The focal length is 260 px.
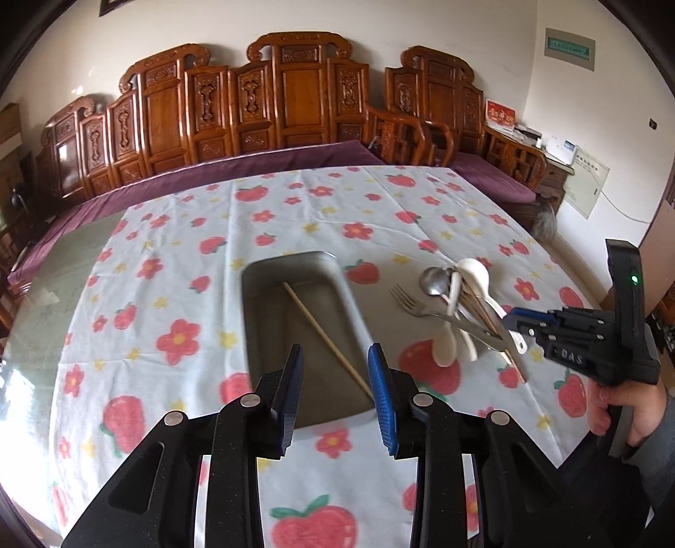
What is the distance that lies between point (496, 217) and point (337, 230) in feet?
1.369

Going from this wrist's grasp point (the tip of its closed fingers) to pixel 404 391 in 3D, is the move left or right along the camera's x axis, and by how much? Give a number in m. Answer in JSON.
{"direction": "right", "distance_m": 0.025}

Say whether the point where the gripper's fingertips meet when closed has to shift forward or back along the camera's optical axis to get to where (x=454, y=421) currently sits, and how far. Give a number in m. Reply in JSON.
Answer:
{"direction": "back", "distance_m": 0.064}

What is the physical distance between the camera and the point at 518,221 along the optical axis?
3.488 feet

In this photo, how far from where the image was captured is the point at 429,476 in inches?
1.88

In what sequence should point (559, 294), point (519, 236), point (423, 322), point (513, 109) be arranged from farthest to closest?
point (513, 109), point (519, 236), point (559, 294), point (423, 322)

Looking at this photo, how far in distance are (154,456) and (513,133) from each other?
6.845 feet

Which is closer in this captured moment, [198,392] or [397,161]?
[198,392]

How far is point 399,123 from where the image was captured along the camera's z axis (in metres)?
0.845

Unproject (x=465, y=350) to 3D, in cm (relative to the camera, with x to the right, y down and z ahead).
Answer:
(16.4, 8.1, 29.7)

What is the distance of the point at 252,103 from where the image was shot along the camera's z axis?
0.958 m

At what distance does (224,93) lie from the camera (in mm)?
888

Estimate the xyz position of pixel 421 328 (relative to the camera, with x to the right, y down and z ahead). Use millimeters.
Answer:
(109, 54, 319)

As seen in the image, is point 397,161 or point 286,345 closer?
point 286,345

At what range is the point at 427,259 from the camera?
413mm

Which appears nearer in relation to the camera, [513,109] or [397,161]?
[397,161]

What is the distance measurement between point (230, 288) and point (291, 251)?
115mm

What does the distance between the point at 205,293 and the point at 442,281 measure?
1.121 feet

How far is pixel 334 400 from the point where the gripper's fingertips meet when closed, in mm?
148

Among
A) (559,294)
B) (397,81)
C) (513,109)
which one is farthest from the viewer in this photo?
(513,109)

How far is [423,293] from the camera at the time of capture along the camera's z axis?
0.362 meters

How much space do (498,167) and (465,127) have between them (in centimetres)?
32.4

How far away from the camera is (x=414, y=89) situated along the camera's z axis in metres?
1.078

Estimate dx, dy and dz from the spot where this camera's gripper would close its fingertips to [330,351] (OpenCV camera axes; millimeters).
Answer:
(-7, 40, 161)

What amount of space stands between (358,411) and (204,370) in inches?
7.09

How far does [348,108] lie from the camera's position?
42.68 inches

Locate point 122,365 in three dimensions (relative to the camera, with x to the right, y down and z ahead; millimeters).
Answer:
(-288, 105, 248)
